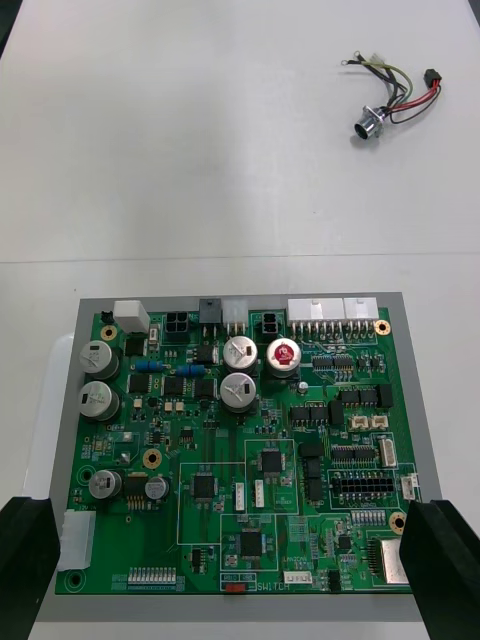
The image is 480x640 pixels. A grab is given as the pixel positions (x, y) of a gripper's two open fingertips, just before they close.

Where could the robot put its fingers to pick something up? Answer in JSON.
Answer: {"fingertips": [[68, 403], [138, 403]]}

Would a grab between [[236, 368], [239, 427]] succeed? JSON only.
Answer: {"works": false, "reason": "blocked"}

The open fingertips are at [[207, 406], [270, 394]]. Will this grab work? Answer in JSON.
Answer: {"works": true}

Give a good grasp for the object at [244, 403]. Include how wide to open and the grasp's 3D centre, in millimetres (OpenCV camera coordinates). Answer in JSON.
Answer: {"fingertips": [[202, 397], [274, 396]], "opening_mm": 38, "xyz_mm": [2, 40, 207]}

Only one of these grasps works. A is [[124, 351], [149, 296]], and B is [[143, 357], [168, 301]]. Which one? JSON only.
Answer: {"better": "A", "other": "blocked"}

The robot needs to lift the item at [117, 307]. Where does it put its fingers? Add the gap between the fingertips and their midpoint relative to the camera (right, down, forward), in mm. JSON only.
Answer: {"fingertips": [[99, 317], [172, 328]], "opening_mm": 44, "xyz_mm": [-56, 1, 224]}

